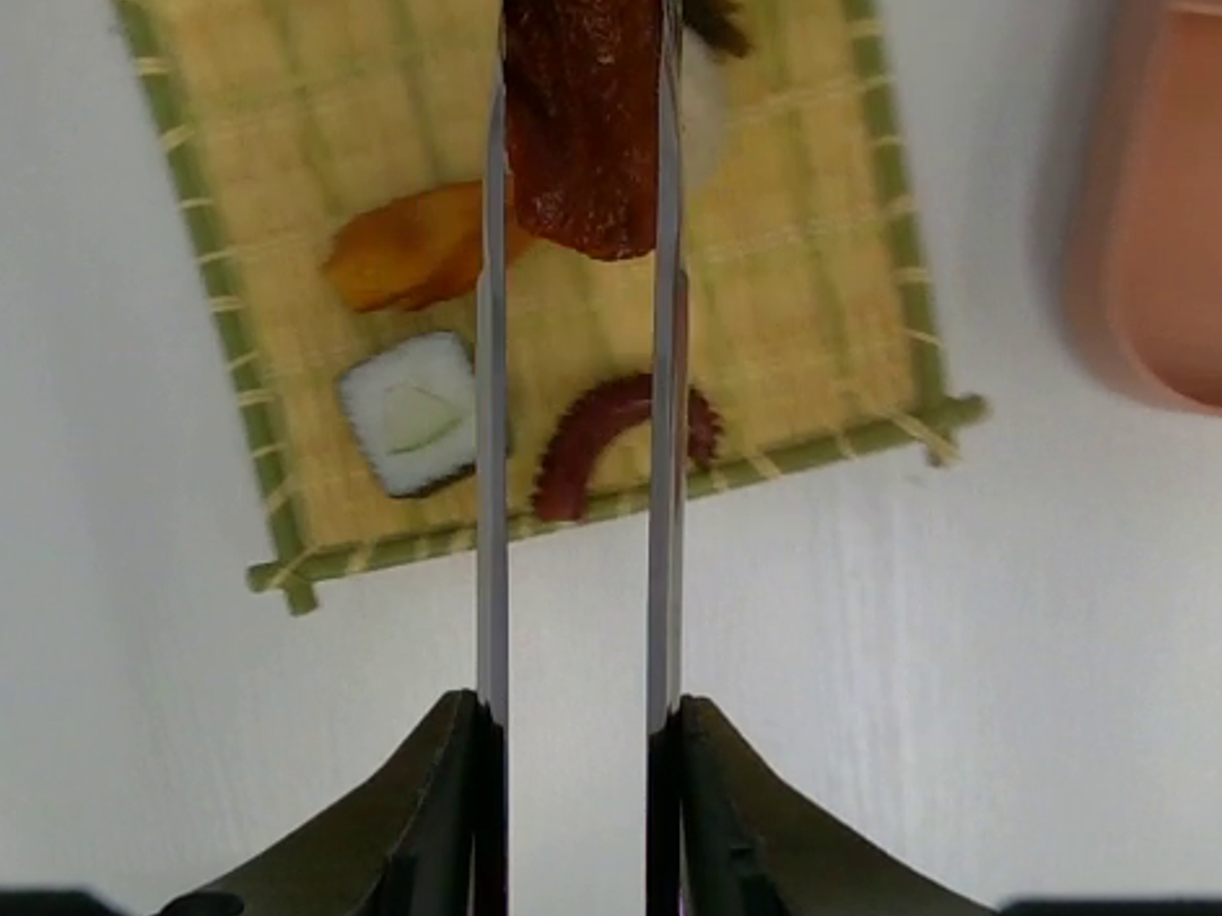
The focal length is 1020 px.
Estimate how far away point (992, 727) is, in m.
0.33
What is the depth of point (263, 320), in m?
0.31
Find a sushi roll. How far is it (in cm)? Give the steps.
Pixel: (408, 398)
Edge pixels: (390, 352), (453, 479)
Apparent size = sqrt((453 - 390)**2 + (479 - 352)**2) = 142 px
Physical size ~ 4.1 cm
Depth = focal length * physical size / apparent size = 1020 * 4.1 / 142 = 29.5 cm
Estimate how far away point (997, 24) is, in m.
0.29
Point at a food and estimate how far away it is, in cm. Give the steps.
Pixel: (408, 255)
Edge pixels: (394, 200), (426, 304)
Apparent size = sqrt((426 - 394)**2 + (304 - 200)**2) = 109 px
Physical size ~ 3.1 cm
Depth = focal length * physical size / apparent size = 1020 * 3.1 / 109 = 29.0 cm
